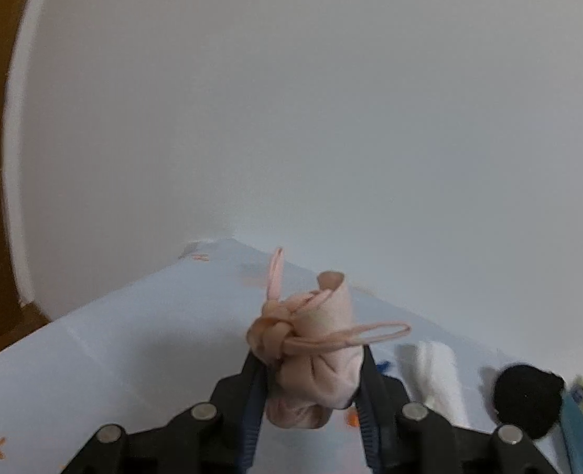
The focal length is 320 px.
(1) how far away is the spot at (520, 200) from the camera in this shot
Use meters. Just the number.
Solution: 0.279
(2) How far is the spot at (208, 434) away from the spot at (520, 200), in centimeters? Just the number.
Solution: 34.8
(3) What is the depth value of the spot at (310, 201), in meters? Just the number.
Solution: 0.388
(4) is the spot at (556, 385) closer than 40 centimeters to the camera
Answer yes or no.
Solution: Yes.
